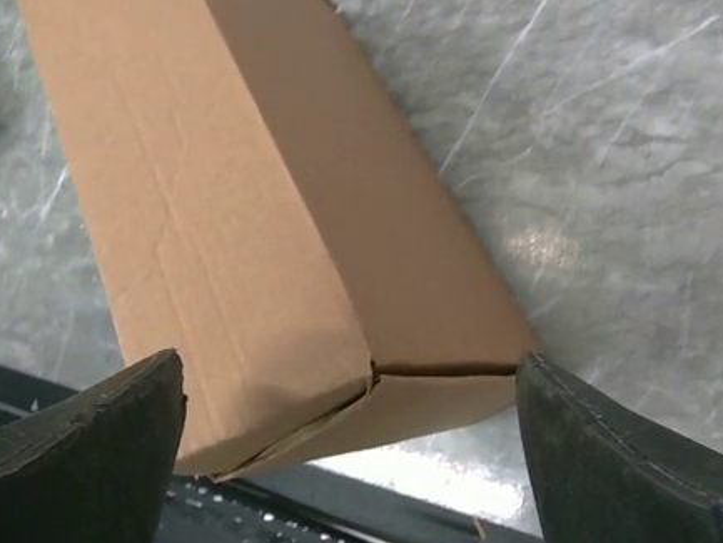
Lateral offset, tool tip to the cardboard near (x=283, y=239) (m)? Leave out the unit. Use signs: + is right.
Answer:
-0.018
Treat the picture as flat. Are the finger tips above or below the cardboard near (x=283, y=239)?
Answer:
below
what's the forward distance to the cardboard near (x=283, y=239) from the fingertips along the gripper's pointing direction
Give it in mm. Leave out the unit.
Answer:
38
